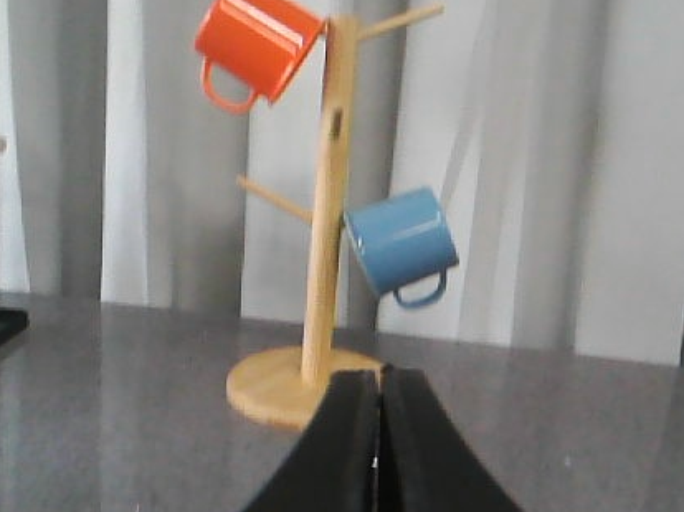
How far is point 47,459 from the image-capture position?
1.723 feet

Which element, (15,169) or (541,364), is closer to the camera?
(541,364)

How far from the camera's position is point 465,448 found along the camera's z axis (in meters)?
0.090

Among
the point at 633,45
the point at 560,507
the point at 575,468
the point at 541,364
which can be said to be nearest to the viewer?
the point at 560,507

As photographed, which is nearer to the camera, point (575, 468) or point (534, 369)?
point (575, 468)

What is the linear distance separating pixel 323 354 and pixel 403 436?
0.535 m

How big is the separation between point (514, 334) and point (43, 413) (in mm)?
412

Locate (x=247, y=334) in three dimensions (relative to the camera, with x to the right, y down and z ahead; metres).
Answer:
(-0.086, 0.071, 0.743)

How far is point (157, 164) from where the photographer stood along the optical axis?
759 millimetres

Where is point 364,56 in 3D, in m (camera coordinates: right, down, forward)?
(0.020, -0.177, 0.718)

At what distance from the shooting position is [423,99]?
0.703 metres

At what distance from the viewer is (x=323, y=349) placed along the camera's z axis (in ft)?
2.043

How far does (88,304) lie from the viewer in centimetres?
79.2

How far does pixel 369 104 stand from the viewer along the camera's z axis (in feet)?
2.403

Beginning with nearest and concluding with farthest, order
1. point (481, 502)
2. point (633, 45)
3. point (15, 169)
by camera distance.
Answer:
point (481, 502), point (633, 45), point (15, 169)

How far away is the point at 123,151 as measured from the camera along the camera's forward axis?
0.761 meters

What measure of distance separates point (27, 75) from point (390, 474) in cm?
76.6

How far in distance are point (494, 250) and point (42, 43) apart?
461mm

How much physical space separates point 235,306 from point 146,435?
0.852ft

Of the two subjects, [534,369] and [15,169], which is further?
[15,169]

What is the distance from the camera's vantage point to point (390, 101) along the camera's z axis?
0.731m

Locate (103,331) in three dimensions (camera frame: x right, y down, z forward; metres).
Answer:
(-0.209, 0.066, 0.729)

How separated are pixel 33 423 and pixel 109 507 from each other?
12.1cm
